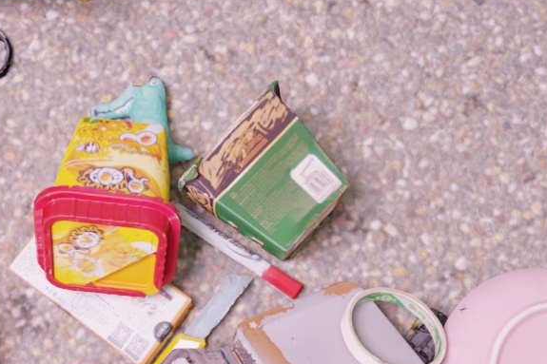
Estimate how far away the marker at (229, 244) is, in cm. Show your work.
Edge pixels: (171, 203), (302, 290)
Actual size across the view ≈ 14.0 cm
Size in the image = √((302 − 171)² + (290 − 203)²) = 157 px
Focal length ≈ 870 px
Depth = focal length × actual size ÷ size in the image = 870 × 14.0 ÷ 157 = 77.6 cm
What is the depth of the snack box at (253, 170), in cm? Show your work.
Edge pixels: (278, 84), (178, 187)
Actual size across the view ≈ 12.2 cm
Size in the image = √((278 − 178)² + (187 − 84)²) = 144 px
Depth = focal length × actual size ÷ size in the image = 870 × 12.2 ÷ 144 = 73.7 cm
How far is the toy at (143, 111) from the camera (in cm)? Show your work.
Edge pixels: (152, 77), (187, 160)
Actual size across the view ≈ 8.4 cm
Size in the image = √((187 − 152)² + (160 − 77)²) = 90 px
Depth = focal length × actual size ÷ size in the image = 870 × 8.4 ÷ 90 = 81.2 cm
